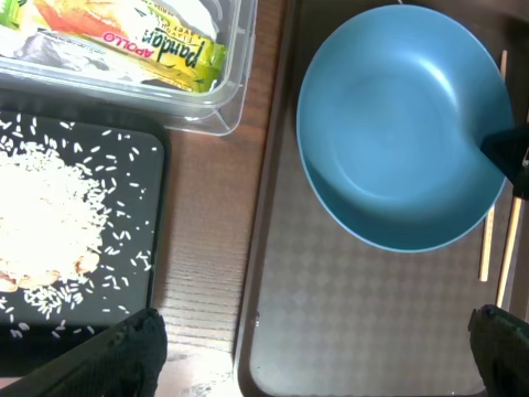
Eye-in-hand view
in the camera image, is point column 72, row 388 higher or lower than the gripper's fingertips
Lower.
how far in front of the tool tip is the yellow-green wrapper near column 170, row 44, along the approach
21.9 centimeters forward.
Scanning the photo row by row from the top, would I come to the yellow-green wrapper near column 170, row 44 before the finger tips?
Yes.
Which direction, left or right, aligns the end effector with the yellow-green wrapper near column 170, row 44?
Left!
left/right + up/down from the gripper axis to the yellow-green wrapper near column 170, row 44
10.9 centimeters left / 5.9 centimeters up.
